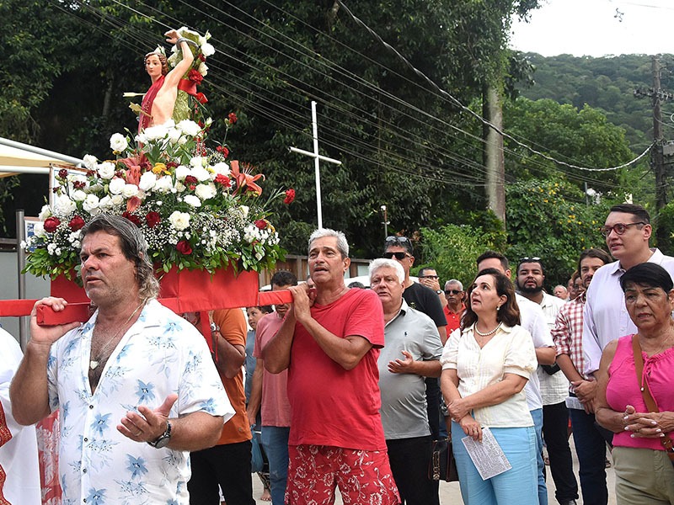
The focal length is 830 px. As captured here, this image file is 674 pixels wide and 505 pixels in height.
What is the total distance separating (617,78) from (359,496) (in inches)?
2314

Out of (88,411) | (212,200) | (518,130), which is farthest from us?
(518,130)

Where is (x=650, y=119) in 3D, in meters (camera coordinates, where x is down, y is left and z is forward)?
(-8.78, -20.64, 54.56)

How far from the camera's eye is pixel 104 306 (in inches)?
143

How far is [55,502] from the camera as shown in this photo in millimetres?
4383

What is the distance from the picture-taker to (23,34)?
2162 cm

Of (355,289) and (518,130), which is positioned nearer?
(355,289)

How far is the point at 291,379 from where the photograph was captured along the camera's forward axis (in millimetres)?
5500

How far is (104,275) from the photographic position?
3576mm

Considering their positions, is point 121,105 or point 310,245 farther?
point 121,105

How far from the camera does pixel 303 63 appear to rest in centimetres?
2284

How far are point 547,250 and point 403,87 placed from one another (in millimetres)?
8415

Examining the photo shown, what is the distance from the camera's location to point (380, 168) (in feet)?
81.3

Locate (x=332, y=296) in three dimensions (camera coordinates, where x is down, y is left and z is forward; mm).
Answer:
(298, 31, 5594)

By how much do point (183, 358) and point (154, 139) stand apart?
1.47m

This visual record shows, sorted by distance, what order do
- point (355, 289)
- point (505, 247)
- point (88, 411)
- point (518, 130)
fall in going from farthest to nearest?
point (518, 130)
point (505, 247)
point (355, 289)
point (88, 411)

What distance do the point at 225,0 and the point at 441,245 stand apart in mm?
9243

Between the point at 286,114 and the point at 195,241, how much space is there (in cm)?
1955

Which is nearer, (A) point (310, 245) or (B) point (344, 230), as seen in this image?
(A) point (310, 245)

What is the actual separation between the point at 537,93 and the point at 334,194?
41.5 m

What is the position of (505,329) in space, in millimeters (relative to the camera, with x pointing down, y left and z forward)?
(560, -1221, 6027)

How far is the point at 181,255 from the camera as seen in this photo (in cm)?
429

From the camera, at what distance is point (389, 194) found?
24.7 metres
